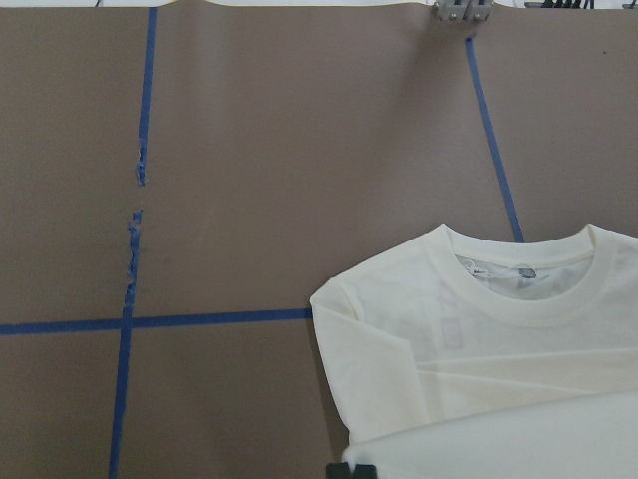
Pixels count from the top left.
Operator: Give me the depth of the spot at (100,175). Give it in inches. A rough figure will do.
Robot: 19 in
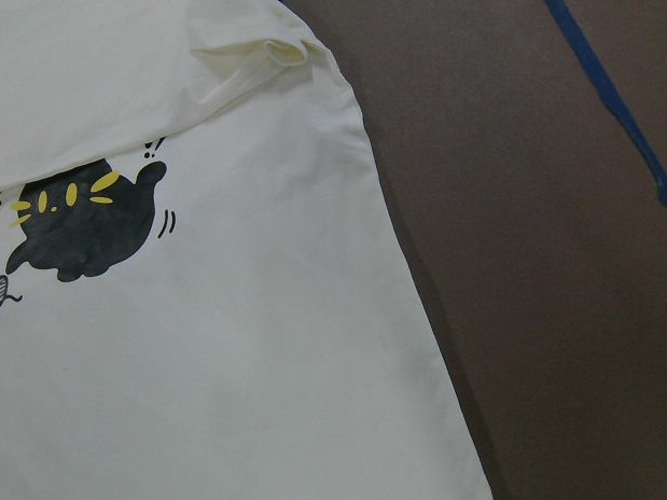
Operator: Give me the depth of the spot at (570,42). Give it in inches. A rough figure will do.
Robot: 12 in
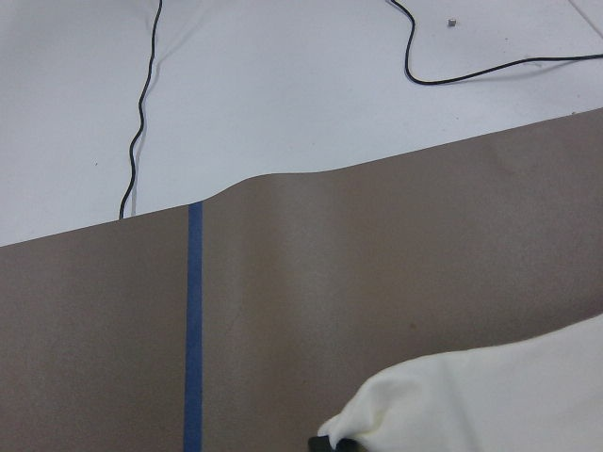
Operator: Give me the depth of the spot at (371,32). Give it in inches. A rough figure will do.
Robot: 21 in
